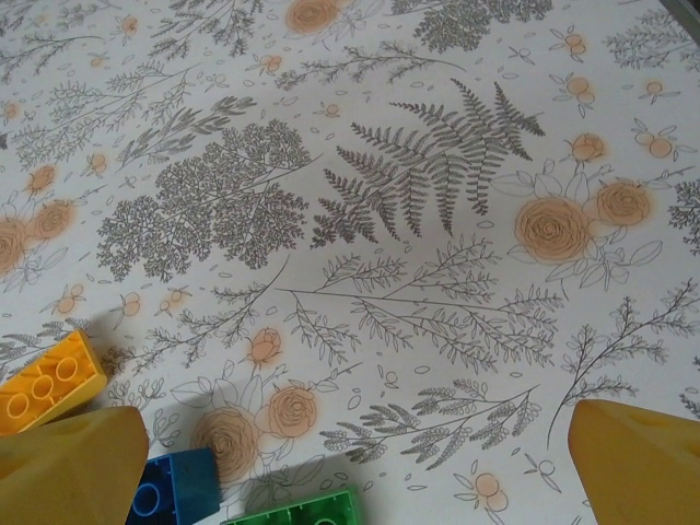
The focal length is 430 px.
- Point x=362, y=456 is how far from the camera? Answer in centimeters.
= 21.6
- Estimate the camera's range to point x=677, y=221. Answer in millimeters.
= 229
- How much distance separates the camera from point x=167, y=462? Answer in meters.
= 0.197
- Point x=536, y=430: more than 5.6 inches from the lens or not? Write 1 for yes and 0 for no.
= 1
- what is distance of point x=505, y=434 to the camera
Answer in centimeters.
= 20.9
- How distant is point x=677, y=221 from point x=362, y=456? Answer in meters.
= 0.210
